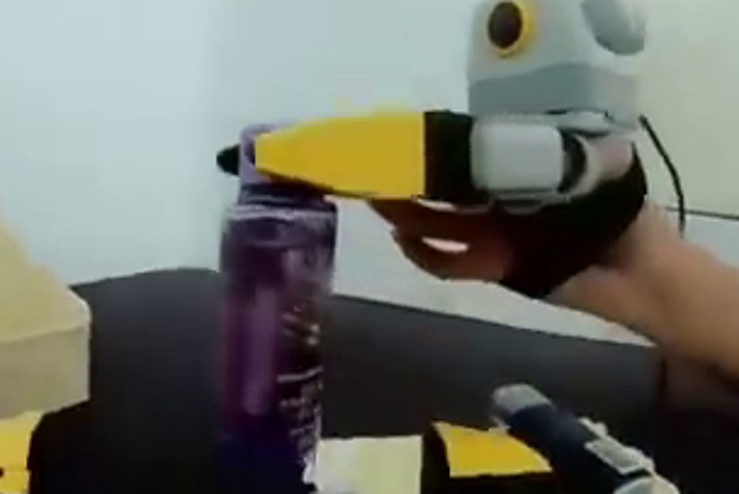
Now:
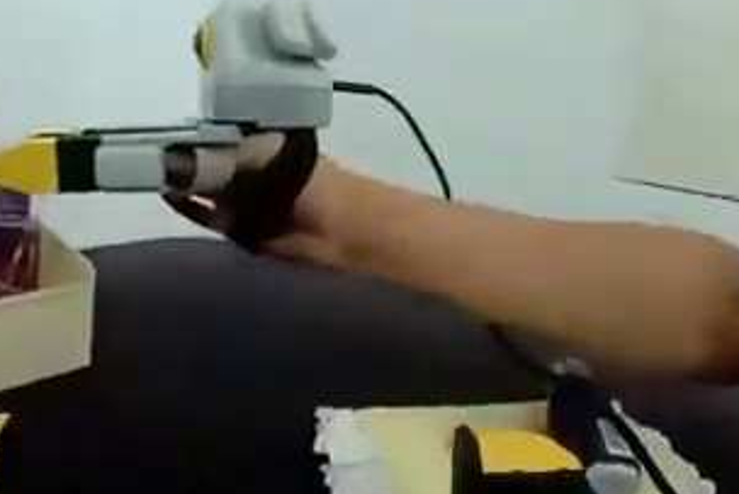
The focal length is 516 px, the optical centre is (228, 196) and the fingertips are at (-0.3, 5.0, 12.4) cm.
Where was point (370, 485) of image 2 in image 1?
out of view
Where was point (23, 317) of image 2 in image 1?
[23, 354]
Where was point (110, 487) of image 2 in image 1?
out of view
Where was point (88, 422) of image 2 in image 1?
[87, 453]
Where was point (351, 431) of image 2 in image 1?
[338, 461]
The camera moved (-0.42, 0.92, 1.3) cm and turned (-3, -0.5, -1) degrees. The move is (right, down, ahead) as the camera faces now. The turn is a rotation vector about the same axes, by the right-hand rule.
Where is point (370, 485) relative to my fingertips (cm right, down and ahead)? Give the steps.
Match in image 1: out of view, so can't triangulate
Depth ≈ 18.0 cm
Right of the camera ≈ 5.8 cm
Down from the camera ≈ 11.7 cm
From the fingertips = (right, down, depth) − fingertips = (5.8, 11.7, 18.0) − (-0.3, 5.0, 12.4) = (6.1, 6.7, 5.6) cm
Between the fingers? no
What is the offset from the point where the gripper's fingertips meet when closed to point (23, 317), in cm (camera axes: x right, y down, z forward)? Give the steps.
Match in image 1: (23, 354)
Lens distortion: too large to triangulate
Depth ≈ 24.5 cm
Right of the camera ≈ -10.6 cm
Down from the camera ≈ 6.2 cm
From the fingertips = (right, down, depth) − fingertips = (-10.6, 6.2, 24.5) − (-0.3, 5.0, 12.4) = (-10.3, 1.2, 12.1) cm
Between the fingers? no
